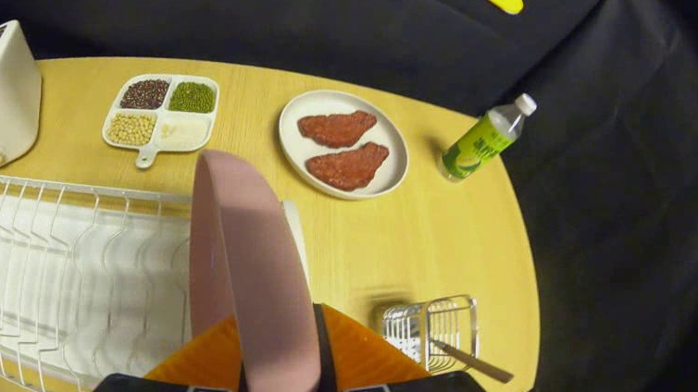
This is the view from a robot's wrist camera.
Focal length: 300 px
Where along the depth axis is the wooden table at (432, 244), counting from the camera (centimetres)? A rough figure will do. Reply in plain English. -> The wooden table at (432, 244) sits 41 centimetres from the camera.
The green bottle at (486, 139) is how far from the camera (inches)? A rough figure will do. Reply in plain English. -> The green bottle at (486, 139) lies at roughly 16 inches from the camera.
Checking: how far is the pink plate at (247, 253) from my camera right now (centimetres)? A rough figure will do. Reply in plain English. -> The estimated depth of the pink plate at (247, 253) from the camera is 10 centimetres.
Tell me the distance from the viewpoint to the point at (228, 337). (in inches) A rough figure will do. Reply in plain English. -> The range from the camera to the point at (228, 337) is 4 inches.
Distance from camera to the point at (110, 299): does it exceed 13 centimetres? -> Yep.
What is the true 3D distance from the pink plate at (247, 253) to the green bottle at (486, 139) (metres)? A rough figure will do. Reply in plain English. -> Between the pink plate at (247, 253) and the green bottle at (486, 139), the distance is 0.41 metres.
